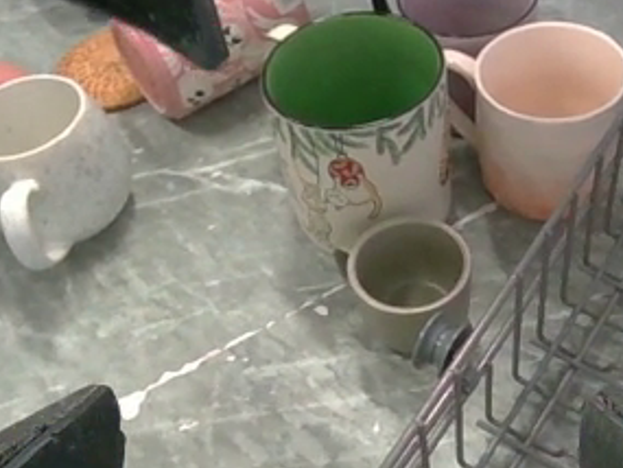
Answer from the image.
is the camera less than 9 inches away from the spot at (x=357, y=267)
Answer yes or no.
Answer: no
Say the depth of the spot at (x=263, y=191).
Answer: ~23.1 inches
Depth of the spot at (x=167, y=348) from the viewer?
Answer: ~20.3 inches
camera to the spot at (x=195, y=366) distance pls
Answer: ~19.9 inches
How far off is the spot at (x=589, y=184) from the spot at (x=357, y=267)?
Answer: ~5.9 inches
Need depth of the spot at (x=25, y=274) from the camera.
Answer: ~22.6 inches
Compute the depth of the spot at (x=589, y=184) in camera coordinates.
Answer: ~19.6 inches
